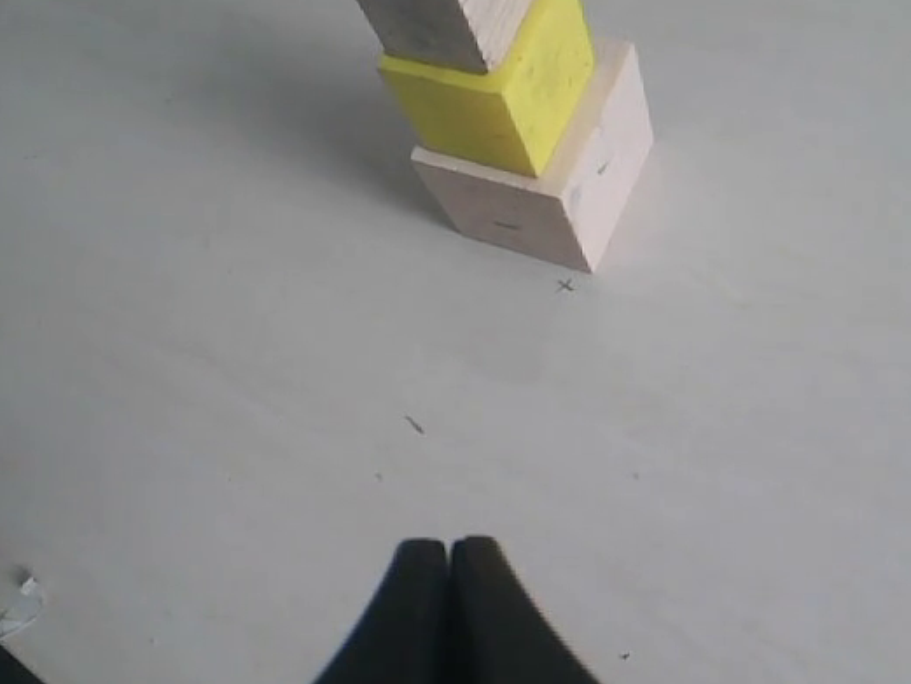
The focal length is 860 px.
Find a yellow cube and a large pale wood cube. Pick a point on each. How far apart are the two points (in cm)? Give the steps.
Yellow cube: pixel (504, 118), depth: about 34.0 cm
Large pale wood cube: pixel (558, 217), depth: about 39.3 cm
Gap in the image plane: about 4.2 cm
Depth gap = 39.3 - 34.0 = 5.3 cm
Distance = sqrt(gap in the image plane^2 + depth gap^2) = sqrt(4.2^2 + 5.3^2) = 6.8 cm
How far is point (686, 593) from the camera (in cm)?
37.6
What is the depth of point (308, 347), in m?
0.492
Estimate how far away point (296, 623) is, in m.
0.439
